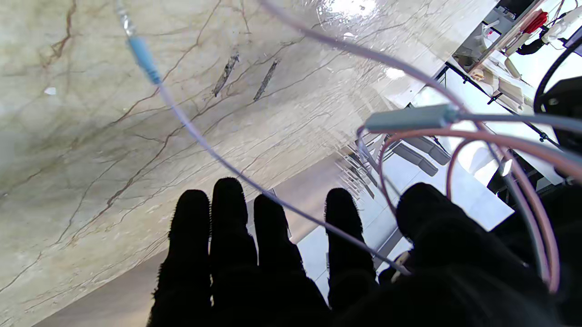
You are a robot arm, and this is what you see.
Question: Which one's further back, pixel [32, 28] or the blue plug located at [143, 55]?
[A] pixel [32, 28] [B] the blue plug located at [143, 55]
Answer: B

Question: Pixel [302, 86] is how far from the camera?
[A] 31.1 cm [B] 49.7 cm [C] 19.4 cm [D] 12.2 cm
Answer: A

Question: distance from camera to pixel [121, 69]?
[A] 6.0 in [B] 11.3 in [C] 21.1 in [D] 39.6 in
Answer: A

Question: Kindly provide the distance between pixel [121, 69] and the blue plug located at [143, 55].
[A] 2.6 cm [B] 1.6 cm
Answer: B

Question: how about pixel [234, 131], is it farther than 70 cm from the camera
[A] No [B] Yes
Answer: A

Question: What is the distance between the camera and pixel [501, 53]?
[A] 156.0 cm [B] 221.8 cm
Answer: B

